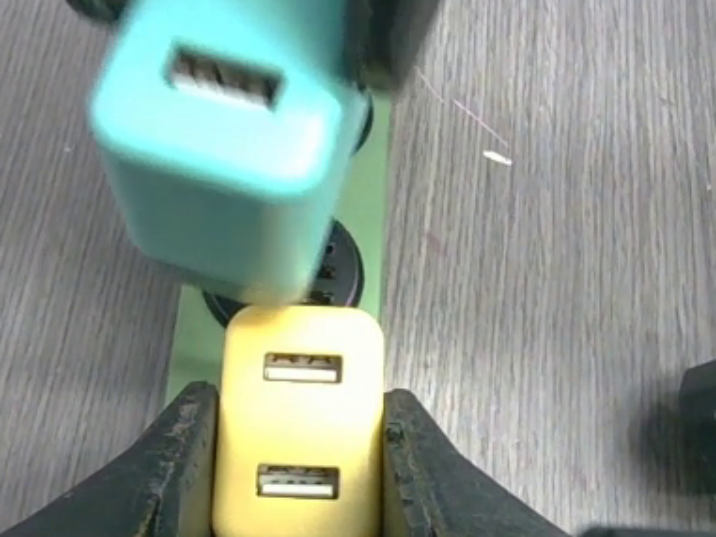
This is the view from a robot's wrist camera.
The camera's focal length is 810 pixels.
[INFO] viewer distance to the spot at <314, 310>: 13 cm.
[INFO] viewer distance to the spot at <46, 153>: 22 cm.
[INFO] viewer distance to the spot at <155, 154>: 8 cm.
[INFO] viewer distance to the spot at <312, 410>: 12 cm.
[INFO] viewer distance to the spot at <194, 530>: 10 cm.
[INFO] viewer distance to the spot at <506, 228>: 23 cm.
